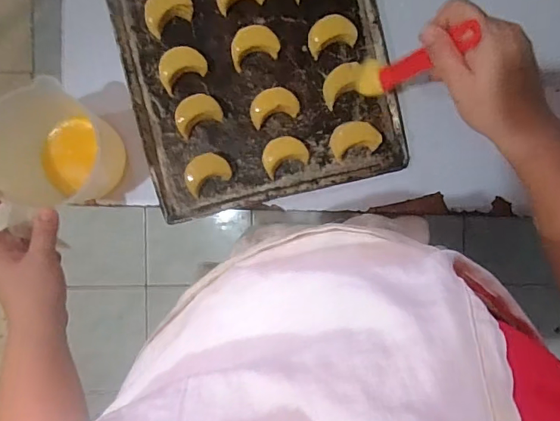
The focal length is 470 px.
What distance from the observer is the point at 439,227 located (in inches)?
24.65

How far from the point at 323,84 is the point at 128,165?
0.897 ft

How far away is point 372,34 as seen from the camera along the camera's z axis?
0.618 meters

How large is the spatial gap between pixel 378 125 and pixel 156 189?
0.990 feet

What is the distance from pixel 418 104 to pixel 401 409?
509mm

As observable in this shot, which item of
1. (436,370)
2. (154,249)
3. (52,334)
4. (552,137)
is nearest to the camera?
(436,370)

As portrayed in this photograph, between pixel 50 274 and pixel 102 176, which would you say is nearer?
pixel 50 274

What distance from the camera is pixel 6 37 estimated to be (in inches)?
56.63

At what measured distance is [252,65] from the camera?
62.3cm

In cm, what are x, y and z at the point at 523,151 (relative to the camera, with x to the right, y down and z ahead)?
(19.9, -4.8, 37.5)

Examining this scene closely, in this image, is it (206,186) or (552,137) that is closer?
(552,137)

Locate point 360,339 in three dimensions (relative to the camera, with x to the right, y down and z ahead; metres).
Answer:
(0.039, 0.062, 0.225)

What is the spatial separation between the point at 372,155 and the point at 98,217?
943 millimetres

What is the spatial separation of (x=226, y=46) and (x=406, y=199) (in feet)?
1.029

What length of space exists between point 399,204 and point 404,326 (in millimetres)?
426

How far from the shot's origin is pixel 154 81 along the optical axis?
620 millimetres

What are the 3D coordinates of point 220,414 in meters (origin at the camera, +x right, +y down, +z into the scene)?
(-0.026, 0.089, 0.209)

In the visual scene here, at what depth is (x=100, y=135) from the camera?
60.3cm

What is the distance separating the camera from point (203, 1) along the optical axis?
619 millimetres

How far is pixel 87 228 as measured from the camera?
1317 mm

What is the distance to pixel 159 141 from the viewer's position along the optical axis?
62.2cm

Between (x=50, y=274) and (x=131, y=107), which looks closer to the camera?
(x=50, y=274)

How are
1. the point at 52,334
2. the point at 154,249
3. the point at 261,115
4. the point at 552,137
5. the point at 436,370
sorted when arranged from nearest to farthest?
the point at 436,370 → the point at 552,137 → the point at 52,334 → the point at 261,115 → the point at 154,249
